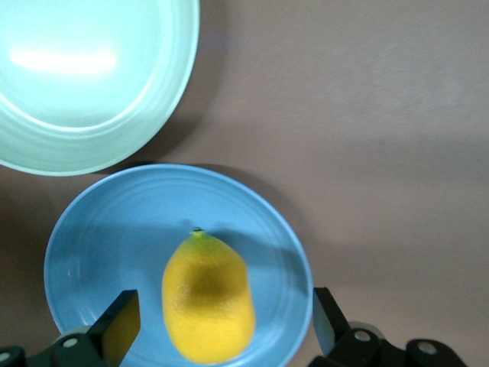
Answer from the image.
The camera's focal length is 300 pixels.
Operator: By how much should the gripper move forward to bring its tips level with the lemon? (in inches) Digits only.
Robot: 0.3
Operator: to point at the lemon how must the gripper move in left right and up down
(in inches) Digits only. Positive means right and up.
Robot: (-0.4, -0.3)
